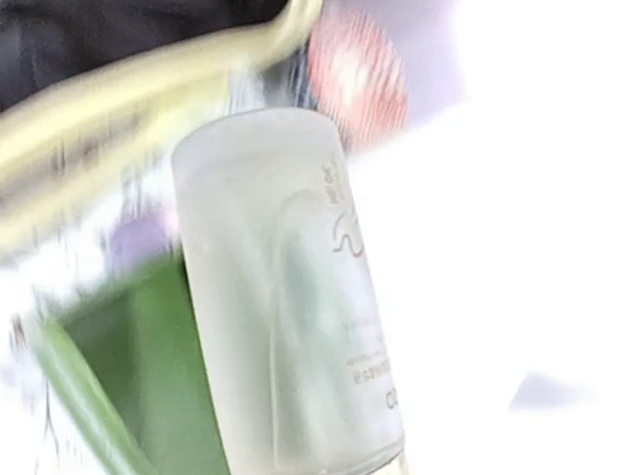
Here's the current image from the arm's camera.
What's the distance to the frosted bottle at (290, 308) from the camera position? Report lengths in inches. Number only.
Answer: 3.3
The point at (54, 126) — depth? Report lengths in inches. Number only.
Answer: 5.9
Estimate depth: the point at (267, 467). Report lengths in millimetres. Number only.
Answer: 79
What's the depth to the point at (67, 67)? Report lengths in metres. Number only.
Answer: 0.212
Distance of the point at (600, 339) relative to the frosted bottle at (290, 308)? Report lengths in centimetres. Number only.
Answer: 47.4
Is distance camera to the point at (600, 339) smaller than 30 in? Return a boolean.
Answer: true
